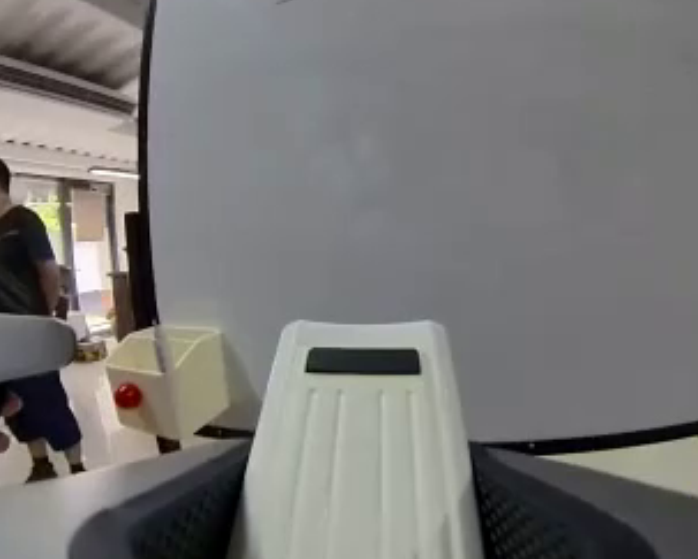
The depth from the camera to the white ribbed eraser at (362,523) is 71 millimeters.
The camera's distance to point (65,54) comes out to 2203 millimeters.
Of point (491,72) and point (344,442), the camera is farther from point (491,72).
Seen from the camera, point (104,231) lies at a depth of 4091 millimeters.
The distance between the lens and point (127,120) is 3122 millimeters.
